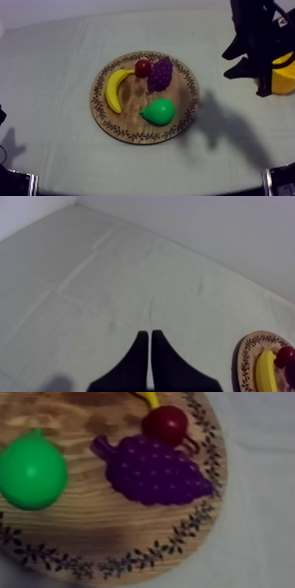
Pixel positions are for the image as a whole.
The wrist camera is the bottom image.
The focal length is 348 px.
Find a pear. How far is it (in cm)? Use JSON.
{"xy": [31, 470], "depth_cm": 27.3}
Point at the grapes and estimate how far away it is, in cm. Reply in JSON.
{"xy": [153, 468], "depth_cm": 31.0}
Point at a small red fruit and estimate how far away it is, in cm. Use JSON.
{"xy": [166, 423], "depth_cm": 33.0}
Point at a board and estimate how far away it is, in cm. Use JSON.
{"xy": [87, 524], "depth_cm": 33.6}
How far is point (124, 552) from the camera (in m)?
0.336
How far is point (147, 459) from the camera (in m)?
0.307
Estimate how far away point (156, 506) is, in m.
0.356
